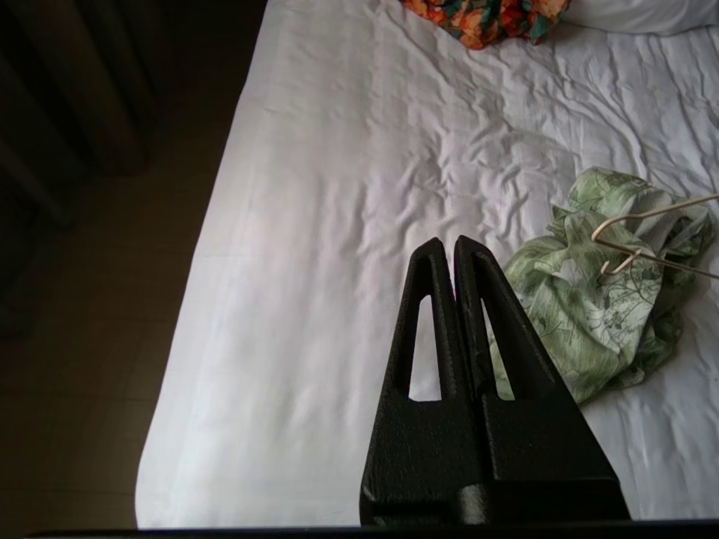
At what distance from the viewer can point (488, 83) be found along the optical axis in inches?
36.12

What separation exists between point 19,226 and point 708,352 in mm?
1619

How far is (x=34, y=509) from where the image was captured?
1.070m

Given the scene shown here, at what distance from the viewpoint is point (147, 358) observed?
1240mm

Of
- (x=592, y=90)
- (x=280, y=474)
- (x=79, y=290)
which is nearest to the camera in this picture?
(x=280, y=474)

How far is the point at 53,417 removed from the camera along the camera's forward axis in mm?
1165

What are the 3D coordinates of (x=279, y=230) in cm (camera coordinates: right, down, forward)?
(-11.5, -5.8, 72.8)

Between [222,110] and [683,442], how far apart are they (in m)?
1.576

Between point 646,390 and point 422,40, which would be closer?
point 646,390

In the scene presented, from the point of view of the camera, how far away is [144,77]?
4.870 feet

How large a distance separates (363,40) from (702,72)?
0.720m

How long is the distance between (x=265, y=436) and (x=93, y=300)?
3.075 feet

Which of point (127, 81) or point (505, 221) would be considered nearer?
point (505, 221)

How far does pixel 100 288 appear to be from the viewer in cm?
132.9

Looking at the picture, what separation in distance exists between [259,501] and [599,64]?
1010 millimetres

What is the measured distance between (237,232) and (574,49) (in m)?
0.795

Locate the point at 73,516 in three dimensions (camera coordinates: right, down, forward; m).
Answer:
(-0.601, 0.524, 1.065)

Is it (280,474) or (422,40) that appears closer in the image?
(280,474)

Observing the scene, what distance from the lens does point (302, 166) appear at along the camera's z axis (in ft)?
2.589

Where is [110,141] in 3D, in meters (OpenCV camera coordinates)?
(-0.678, -0.352, 1.394)

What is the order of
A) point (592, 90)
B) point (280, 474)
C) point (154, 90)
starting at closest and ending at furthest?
point (280, 474)
point (592, 90)
point (154, 90)

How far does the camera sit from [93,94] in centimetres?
128.0

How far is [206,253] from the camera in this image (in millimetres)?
704
